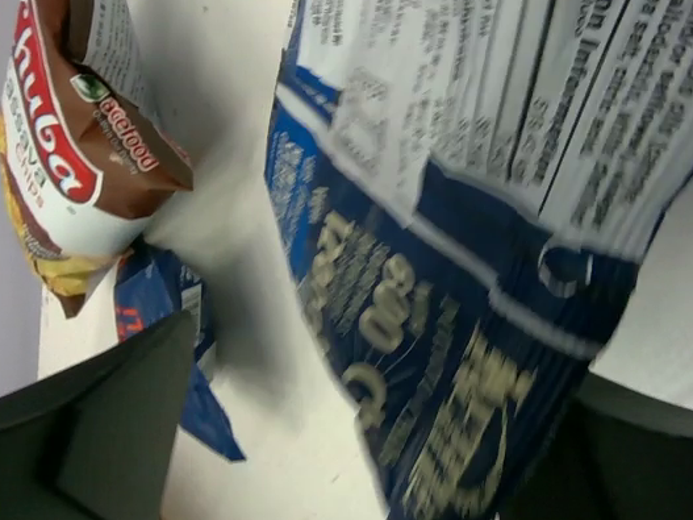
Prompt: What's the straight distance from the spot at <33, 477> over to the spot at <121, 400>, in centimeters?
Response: 3.0 centimeters

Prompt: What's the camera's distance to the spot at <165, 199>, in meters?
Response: 0.281 meters

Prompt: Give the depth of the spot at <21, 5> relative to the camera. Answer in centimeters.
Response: 27.6 centimeters

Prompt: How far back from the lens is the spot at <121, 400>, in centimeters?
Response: 10.1 centimeters

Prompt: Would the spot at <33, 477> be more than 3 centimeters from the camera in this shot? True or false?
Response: True

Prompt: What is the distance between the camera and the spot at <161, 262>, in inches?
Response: 11.2 inches

